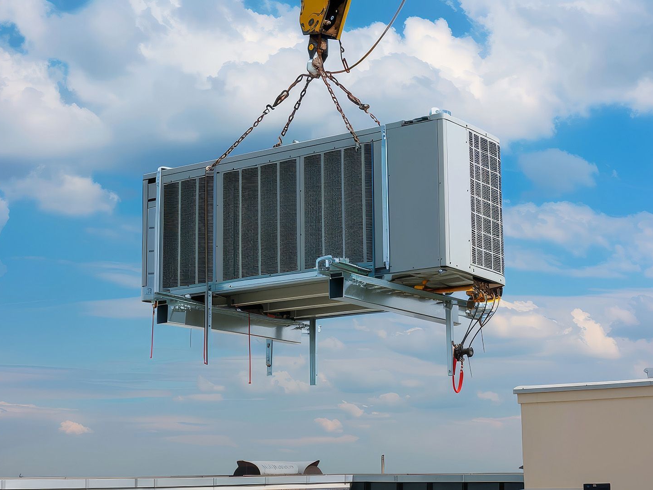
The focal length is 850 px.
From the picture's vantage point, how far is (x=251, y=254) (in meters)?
13.6

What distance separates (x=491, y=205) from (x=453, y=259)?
1428mm

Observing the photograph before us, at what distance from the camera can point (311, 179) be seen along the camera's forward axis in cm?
1304

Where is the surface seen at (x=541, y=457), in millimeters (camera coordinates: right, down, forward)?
(3073, 3031, 12070)

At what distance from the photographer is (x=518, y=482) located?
59.1ft

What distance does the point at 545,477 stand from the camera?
39.4 ft

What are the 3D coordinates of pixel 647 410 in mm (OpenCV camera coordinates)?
(4300, 2217, 11321)

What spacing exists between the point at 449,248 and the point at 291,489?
7.74m

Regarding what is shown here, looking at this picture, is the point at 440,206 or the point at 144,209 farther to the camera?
the point at 144,209

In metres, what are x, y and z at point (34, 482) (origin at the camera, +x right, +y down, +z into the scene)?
(-4.16, 3.38, 12.07)

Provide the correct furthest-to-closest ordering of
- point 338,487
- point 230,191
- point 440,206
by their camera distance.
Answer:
point 338,487 → point 230,191 → point 440,206

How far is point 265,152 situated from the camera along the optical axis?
13.7 meters

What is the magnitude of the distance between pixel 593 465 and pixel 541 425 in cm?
89

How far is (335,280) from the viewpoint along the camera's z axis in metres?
12.2

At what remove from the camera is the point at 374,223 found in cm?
1241

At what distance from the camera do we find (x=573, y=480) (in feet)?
38.7

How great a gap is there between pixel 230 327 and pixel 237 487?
2907 mm

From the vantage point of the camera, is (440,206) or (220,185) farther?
(220,185)

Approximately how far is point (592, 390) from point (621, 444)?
81 centimetres

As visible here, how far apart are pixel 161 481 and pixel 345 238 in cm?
496

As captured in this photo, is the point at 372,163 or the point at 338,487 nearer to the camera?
the point at 372,163

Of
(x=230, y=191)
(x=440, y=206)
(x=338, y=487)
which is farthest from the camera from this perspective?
(x=338, y=487)

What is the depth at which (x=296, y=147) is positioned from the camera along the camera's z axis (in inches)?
525
